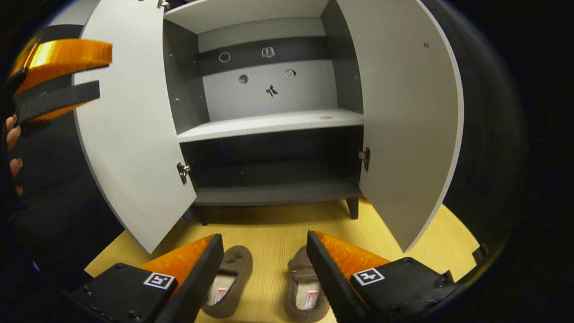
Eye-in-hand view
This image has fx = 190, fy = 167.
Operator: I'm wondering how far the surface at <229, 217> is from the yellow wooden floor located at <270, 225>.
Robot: approximately 13.8 cm
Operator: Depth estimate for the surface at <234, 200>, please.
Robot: approximately 42.5 cm
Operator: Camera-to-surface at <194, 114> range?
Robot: approximately 52.1 cm
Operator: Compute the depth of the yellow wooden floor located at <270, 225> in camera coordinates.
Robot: approximately 48.9 cm
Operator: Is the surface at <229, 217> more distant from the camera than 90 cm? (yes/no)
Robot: no
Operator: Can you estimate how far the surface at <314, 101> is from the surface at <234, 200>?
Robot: approximately 48.5 cm
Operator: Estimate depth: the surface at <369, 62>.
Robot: approximately 28.6 cm
